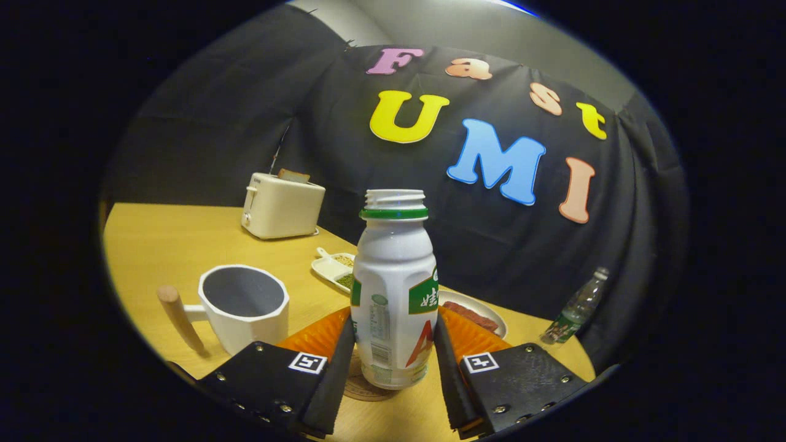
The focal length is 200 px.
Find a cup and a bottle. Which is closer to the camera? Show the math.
Cup: at (244, 296), depth ≈ 11.9 cm
Bottle: at (394, 298), depth ≈ 9.6 cm
Compare the depths: 9.6 < 11.9
Closer to the camera: bottle
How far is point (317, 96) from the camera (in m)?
0.85
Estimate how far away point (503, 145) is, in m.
0.57
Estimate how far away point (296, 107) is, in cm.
85.8
